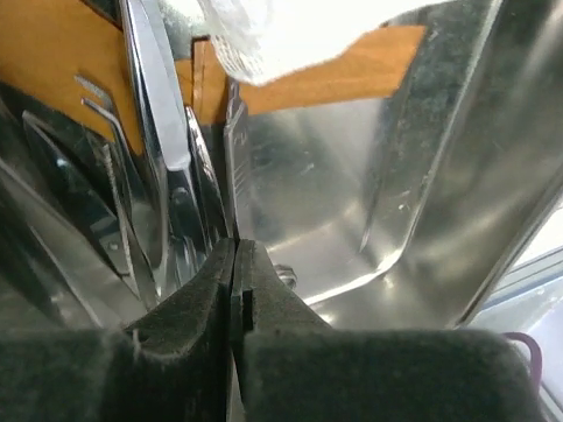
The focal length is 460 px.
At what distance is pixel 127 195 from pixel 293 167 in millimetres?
53

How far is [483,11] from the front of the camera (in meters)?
0.131

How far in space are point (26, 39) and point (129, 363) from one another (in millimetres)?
76

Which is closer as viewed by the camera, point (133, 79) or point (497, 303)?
point (133, 79)

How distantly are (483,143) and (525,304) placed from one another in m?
0.339

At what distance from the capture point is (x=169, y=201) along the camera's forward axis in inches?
5.02

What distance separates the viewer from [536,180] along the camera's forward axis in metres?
0.148

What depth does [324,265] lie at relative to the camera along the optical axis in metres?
0.213

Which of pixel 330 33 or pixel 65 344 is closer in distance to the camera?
pixel 65 344

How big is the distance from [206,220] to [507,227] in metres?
0.106

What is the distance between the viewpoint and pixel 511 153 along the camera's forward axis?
155mm

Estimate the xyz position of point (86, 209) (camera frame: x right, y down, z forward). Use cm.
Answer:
(-5.4, 0.0, 12.5)

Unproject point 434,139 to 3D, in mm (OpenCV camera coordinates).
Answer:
(56, -27, 171)

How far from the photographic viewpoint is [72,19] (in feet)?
0.275

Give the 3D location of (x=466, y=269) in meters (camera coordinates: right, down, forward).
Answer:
(0.077, 0.024, 0.196)

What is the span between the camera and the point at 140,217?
0.131m

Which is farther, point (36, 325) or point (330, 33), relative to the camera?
point (36, 325)

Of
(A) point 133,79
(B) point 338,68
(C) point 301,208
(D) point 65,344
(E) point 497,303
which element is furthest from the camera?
(E) point 497,303

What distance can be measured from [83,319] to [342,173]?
106 mm

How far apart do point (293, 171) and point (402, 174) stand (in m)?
0.052

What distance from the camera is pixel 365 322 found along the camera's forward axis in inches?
9.94

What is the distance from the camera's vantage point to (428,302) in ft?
0.750

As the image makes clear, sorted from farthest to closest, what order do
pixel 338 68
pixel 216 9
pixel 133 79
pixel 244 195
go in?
pixel 244 195
pixel 338 68
pixel 133 79
pixel 216 9
